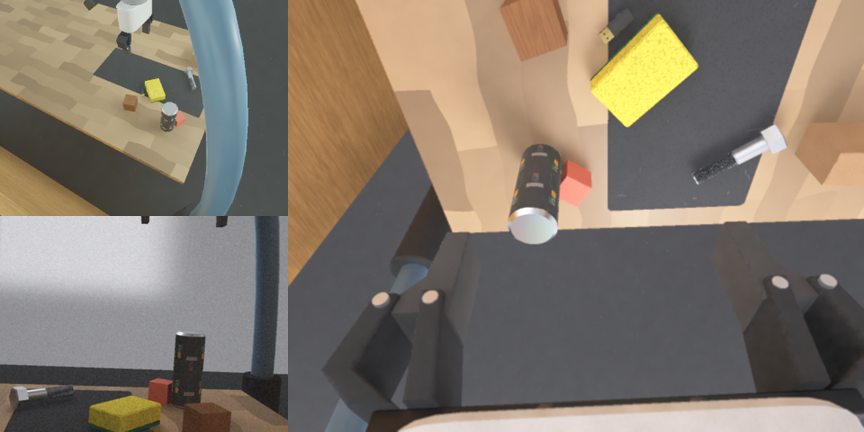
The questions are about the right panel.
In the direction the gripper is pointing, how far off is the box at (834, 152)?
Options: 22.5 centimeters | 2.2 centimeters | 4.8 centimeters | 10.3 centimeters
22.5 centimeters
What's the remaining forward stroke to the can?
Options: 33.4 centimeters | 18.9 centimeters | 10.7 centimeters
18.9 centimeters
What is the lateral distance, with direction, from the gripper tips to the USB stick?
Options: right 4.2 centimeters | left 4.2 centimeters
right 4.2 centimeters
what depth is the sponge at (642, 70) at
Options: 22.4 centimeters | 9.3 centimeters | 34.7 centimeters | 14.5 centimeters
34.7 centimeters
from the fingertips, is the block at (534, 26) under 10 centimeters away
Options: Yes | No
No
